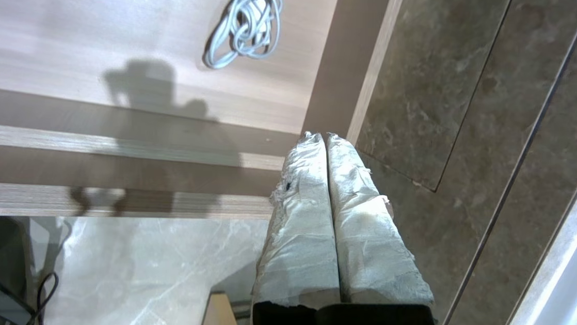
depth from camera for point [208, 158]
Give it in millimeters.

361

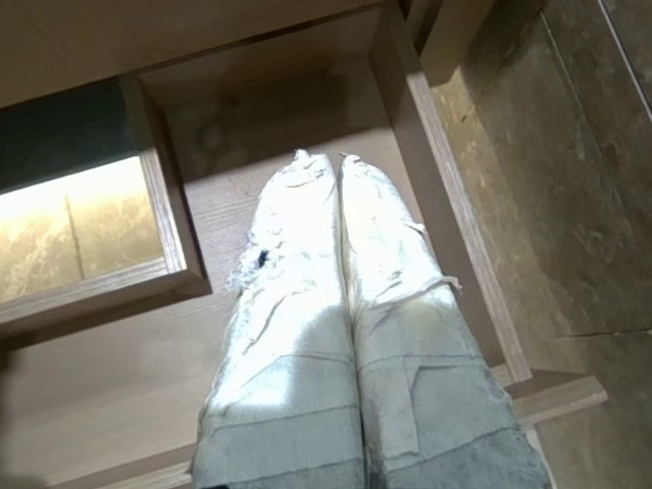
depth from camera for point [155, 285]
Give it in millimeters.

607

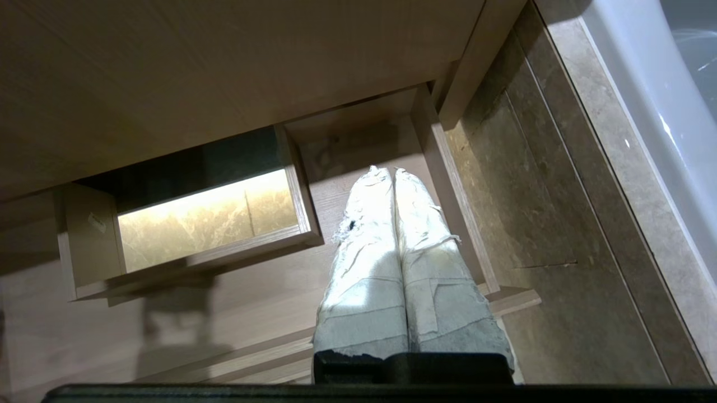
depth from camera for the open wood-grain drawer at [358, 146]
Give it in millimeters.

734

